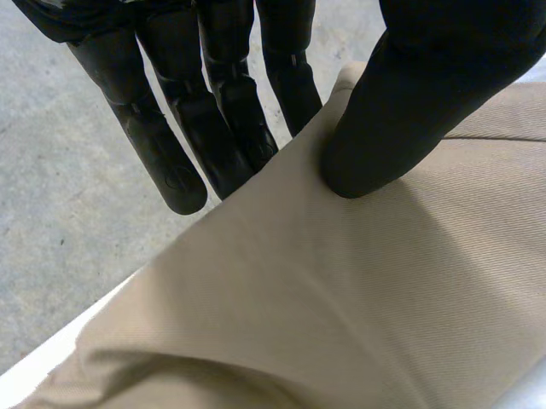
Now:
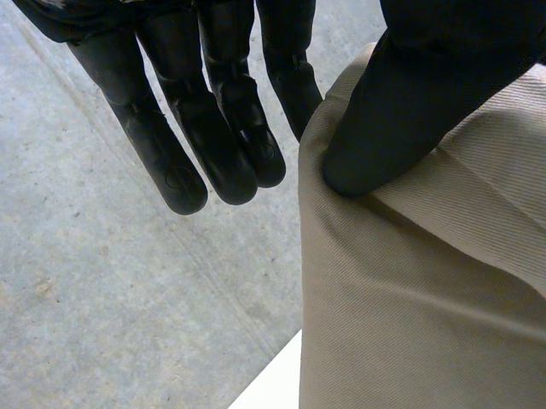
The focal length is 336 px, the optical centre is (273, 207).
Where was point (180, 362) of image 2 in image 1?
[79, 197]
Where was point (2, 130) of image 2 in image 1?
out of view
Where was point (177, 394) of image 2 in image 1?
[75, 237]
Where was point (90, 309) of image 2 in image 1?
out of view
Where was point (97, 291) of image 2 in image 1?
out of view
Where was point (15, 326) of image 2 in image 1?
out of view
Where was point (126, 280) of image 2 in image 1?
out of view
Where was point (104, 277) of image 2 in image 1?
out of view
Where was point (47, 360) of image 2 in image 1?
out of view
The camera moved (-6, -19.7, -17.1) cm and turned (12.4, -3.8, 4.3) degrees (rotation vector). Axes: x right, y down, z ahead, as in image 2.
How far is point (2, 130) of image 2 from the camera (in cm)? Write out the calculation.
Match in image 1: out of view, so can't triangulate
Depth by eye ≈ 60.4 cm
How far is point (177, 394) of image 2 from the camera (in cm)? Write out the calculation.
Match in image 1: (75, 237)
Lens distortion: small
Without the rotation = (75, 237) rotated by (-12.4, 3.8, -4.3) degrees = (101, 325)
Disparity in x = 101 - 177 = -76 px
Pixels from centre = 101 - 273 = -172 px
Depth = (focal length * move right - pixels from centre * move ahead) / disparity = (336 * (-6) - (-172) * (-17.1)) / (-76) = (-2016 - 2941.2) / (-76) = -4957.2 / (-76) = 65.2 cm
